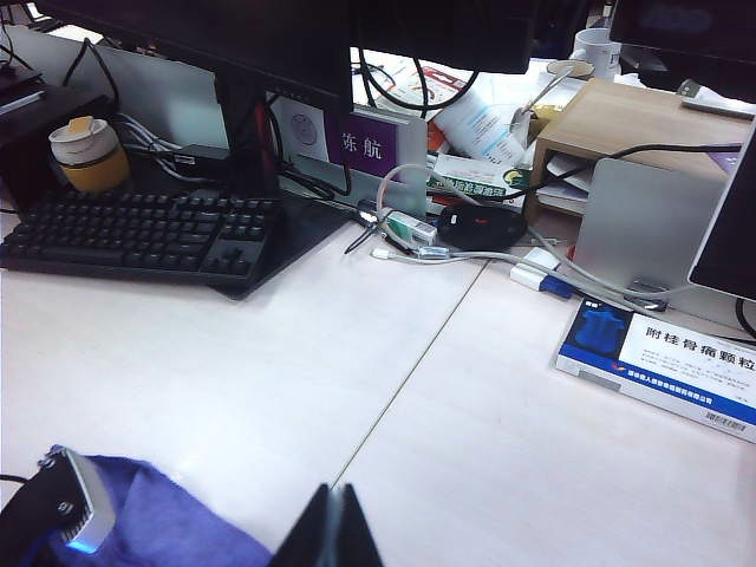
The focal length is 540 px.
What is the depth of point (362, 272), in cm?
68.0
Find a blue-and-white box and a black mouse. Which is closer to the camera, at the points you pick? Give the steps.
Blue-and-white box: at (693, 375), depth: about 51.5 cm
Black mouse: at (468, 227), depth: about 67.5 cm
Comparison: 51.5 < 67.5
Closer: blue-and-white box
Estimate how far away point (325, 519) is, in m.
0.090
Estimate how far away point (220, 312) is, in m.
0.638
